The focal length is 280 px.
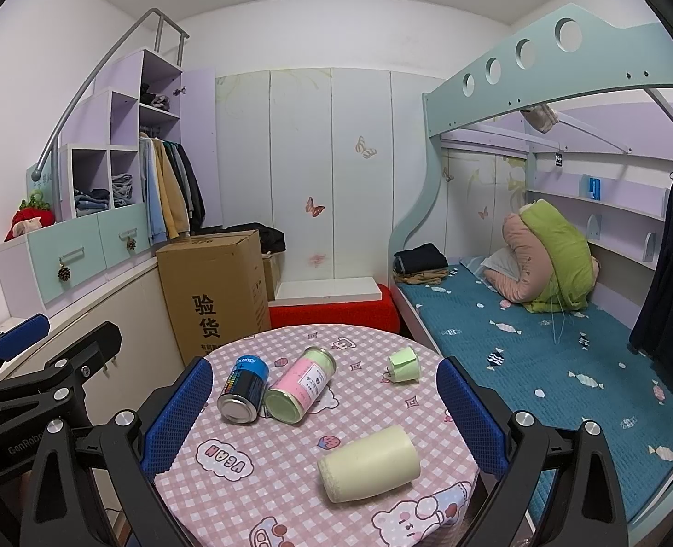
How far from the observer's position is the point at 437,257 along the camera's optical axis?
5.596 feet

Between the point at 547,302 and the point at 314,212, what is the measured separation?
1.537 meters

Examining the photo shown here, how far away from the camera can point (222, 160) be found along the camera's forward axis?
5.527ft

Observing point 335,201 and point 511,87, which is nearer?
point 511,87

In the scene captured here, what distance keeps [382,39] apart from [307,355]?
208.7cm

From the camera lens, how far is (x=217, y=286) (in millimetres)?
1182

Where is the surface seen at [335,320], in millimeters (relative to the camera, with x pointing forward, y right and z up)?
(1633, -6, -271)

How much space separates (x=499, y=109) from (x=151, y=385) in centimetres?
189.5

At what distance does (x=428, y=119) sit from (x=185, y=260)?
1680mm

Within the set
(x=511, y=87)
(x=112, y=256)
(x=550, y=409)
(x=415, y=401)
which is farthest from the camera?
(x=112, y=256)

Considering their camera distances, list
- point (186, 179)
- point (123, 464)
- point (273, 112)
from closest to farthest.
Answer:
point (123, 464), point (186, 179), point (273, 112)

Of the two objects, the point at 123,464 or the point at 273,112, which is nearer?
the point at 123,464

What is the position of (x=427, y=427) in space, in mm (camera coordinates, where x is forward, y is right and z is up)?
(376, 143, -236)

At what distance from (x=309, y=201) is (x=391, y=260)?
2.243 ft

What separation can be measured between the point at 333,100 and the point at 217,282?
1.352 meters

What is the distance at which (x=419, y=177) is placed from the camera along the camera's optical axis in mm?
1796

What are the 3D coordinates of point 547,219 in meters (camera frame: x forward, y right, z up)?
(1.277, 1.219, 0.316)

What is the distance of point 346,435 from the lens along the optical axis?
376 millimetres

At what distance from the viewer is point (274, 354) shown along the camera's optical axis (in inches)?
23.34

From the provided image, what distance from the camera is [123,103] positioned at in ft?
3.119

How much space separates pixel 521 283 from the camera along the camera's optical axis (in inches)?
51.62

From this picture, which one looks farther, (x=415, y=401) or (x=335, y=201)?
(x=335, y=201)

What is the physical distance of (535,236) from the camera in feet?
4.250
